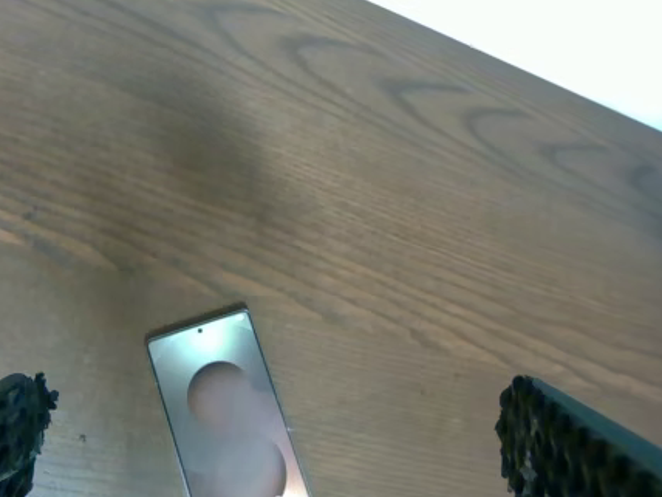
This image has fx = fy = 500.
The phone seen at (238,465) — depth?
a. 336 mm b. 121 mm c. 239 mm d. 170 mm
Answer:
a
Would a move to the left bring the gripper in line with the phone?
a. Yes b. No
Answer:
a
If I want the jaws centered on the phone vertically in the wrist view, how far up or down do I go?
a. 219 mm down b. 219 mm up
Answer:
a
